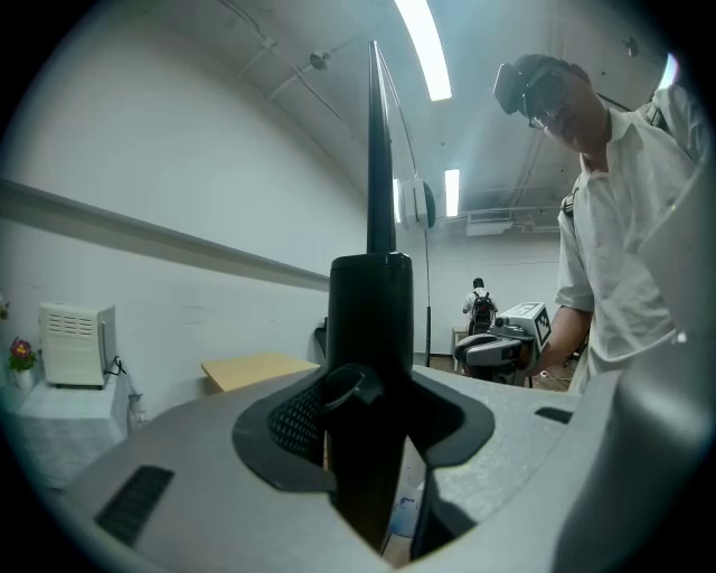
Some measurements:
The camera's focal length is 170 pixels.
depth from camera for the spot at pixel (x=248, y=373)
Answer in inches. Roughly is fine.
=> 32
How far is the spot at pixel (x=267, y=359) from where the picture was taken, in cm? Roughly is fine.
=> 109
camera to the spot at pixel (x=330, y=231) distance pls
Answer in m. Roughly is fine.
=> 2.00
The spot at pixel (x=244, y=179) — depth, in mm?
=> 1026
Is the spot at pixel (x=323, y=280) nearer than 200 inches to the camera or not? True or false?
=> True.
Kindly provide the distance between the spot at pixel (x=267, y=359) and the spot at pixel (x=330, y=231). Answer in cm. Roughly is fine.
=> 155
